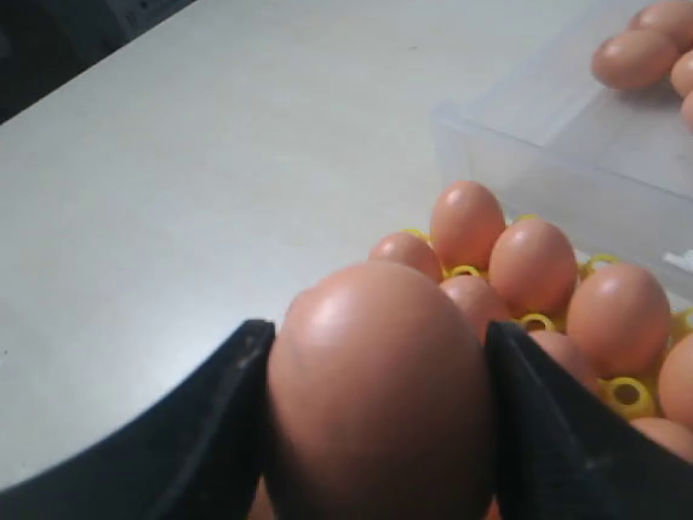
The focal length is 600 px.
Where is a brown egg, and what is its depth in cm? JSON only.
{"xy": [383, 429], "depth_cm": 8.8}
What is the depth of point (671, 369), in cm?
23.2
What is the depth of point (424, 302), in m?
0.10
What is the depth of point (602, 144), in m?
0.42
